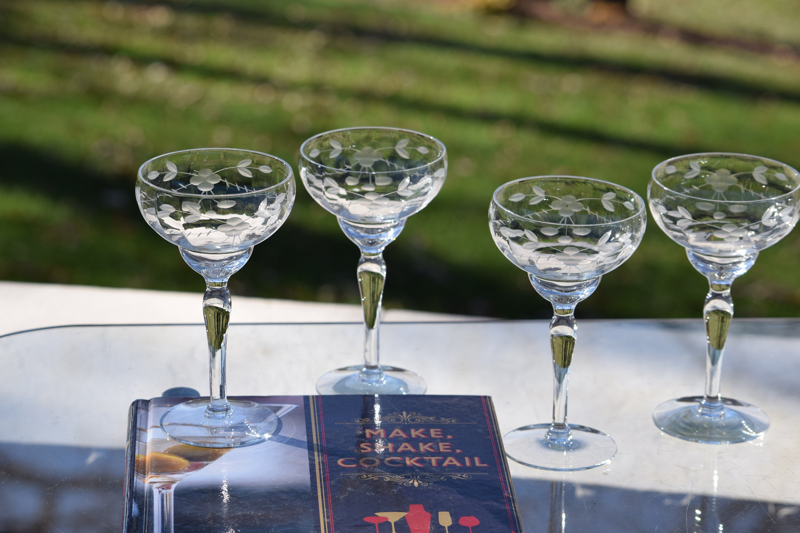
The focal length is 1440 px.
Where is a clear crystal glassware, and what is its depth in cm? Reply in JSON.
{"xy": [215, 251], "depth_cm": 76.9}
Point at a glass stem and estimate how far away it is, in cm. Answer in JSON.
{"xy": [562, 346], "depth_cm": 79.4}
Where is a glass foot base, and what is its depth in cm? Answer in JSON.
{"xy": [221, 427], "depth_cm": 79.9}
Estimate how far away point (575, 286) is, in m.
0.774
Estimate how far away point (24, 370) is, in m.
0.898
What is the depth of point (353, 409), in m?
0.817
